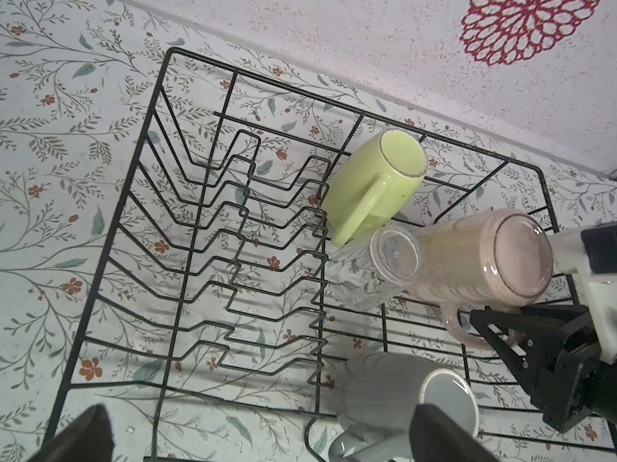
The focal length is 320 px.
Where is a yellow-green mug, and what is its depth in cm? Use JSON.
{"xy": [377, 179], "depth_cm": 30.9}
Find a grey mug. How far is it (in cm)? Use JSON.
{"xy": [389, 381], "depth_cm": 25.7}
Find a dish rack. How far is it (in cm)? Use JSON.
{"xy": [214, 340], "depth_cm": 32.3}
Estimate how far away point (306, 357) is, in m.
0.34
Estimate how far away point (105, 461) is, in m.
0.09
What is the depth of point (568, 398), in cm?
23.1
